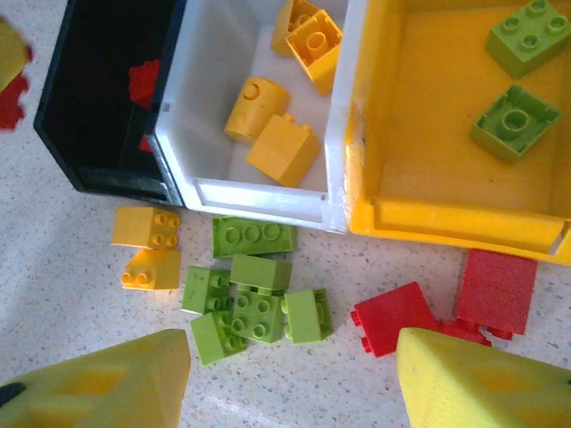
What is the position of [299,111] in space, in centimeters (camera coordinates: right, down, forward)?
(1.0, -8.2, 27.0)

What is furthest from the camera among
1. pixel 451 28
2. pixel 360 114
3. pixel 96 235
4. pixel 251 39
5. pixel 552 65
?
pixel 96 235

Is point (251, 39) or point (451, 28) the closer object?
point (451, 28)

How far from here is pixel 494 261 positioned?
0.183m

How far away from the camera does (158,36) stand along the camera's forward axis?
338mm

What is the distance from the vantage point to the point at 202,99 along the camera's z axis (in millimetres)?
240

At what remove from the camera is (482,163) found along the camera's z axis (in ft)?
0.717

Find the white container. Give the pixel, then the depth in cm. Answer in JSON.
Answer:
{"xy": [260, 197], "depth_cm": 22.7}

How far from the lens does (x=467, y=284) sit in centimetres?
18.5

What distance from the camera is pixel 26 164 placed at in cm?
38.2

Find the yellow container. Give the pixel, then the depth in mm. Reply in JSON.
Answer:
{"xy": [446, 223], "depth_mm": 187}

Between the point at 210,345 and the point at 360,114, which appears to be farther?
the point at 210,345

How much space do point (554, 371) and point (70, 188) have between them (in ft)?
1.300

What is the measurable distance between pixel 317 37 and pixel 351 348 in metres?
0.208

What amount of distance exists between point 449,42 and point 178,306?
28.1cm

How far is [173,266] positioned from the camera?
0.282 metres

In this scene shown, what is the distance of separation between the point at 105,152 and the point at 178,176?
0.402ft

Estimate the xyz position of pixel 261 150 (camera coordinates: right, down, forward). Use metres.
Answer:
(-0.017, -0.046, 0.240)

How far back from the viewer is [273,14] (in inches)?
11.11
